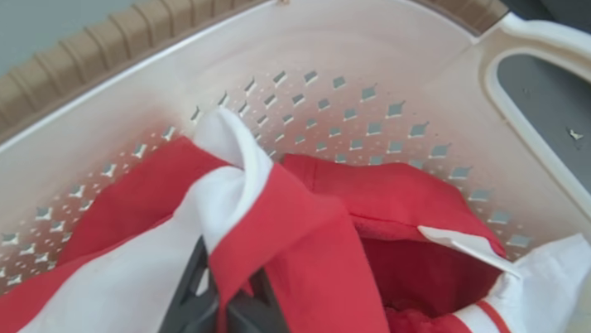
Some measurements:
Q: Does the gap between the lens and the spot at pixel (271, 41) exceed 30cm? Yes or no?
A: no
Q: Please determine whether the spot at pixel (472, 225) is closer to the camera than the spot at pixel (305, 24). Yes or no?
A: no
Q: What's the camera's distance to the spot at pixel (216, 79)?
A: 14cm
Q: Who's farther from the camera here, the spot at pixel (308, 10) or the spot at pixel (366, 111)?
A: the spot at pixel (366, 111)
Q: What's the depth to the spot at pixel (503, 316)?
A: 15cm
